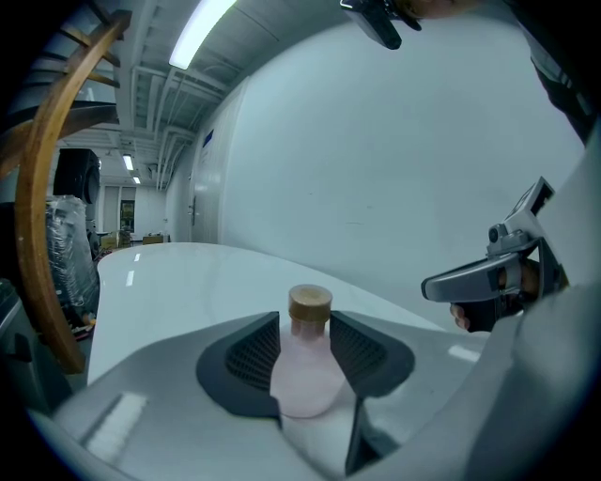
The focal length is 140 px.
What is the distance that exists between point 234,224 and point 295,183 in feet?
1.516

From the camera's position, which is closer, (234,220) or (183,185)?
(234,220)

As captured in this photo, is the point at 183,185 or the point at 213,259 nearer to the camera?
the point at 213,259

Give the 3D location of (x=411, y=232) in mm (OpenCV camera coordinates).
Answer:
(271, -20, 309)

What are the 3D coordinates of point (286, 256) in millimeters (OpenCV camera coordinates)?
(-64, 60, 545)

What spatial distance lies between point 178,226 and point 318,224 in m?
2.695

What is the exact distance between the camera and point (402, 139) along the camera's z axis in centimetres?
29.7

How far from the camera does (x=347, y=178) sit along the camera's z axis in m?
0.398

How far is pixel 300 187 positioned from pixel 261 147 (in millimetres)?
349

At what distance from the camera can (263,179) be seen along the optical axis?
24.11 inches

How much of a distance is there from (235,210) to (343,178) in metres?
0.619

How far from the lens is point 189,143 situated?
170.0 centimetres

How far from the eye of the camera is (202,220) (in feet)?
3.820

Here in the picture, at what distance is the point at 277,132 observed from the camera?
1.825 feet

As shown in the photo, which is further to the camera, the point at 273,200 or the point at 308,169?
the point at 273,200

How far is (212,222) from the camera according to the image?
0.980 m

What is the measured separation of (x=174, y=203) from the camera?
2.410 m

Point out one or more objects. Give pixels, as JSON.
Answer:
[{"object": "bottle", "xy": [306, 370]}]
